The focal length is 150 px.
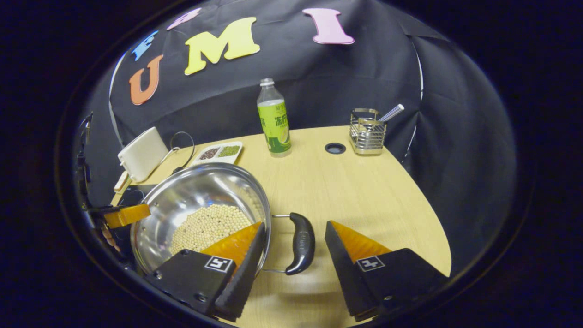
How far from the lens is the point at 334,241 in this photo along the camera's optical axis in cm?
10.9

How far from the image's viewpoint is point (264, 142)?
0.455 meters

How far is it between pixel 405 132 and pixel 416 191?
0.545 meters

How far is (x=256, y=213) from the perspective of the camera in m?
0.191

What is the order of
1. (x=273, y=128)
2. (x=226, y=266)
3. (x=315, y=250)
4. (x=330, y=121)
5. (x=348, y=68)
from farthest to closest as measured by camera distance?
(x=330, y=121) → (x=348, y=68) → (x=273, y=128) → (x=315, y=250) → (x=226, y=266)

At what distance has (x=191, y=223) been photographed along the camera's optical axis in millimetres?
201

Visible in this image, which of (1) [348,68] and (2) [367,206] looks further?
(1) [348,68]

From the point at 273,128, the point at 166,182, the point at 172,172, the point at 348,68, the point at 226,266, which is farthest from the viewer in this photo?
the point at 348,68

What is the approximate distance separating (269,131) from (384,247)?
32.0cm

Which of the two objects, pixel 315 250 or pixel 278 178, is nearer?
pixel 315 250

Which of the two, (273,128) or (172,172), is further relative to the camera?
(172,172)

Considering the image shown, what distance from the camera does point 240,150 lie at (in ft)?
1.420

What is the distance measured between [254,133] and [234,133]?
9.3cm

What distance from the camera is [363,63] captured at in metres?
0.404

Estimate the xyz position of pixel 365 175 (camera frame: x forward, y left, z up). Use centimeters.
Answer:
(27.7, -15.2, -2.6)

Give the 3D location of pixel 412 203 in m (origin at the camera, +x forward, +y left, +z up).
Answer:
(0.193, -0.219, -0.079)

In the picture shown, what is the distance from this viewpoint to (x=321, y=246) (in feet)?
0.574

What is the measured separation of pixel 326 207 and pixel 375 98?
22.27 inches

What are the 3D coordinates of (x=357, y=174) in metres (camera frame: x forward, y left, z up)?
(0.284, -0.136, -0.023)

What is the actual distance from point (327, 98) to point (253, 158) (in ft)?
1.302

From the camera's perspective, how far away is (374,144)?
30.3 centimetres

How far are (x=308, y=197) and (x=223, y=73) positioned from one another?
60.7cm

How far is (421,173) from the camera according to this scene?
520 millimetres
